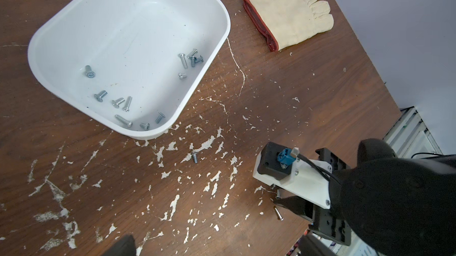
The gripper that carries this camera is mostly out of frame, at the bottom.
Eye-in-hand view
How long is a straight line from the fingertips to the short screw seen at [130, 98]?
approx 9.0 inches
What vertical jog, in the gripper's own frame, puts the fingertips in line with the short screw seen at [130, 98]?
up by 1.4 inches
